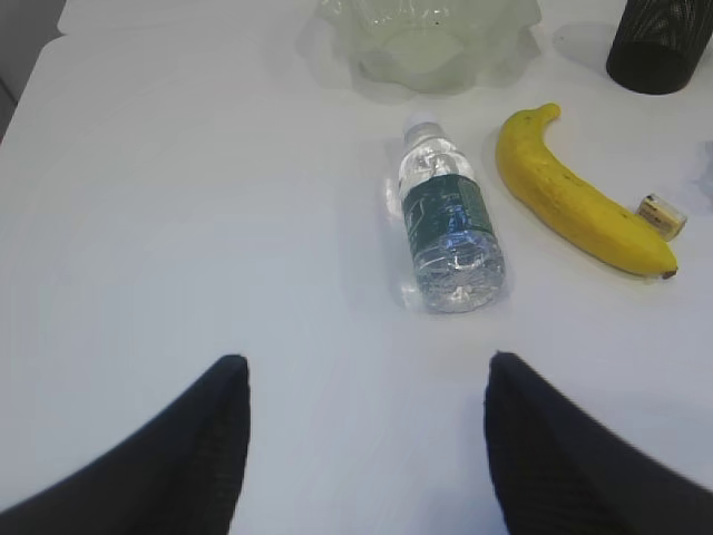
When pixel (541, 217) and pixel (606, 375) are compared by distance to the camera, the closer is pixel (606, 375).
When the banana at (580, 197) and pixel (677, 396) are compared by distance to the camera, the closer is pixel (677, 396).
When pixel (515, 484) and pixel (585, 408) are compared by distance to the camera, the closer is pixel (515, 484).
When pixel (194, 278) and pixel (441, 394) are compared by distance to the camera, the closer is pixel (441, 394).
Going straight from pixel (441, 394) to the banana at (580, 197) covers 176mm.
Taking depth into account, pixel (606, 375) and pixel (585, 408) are 29mm apart.
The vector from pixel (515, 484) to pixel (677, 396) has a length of 300mm.
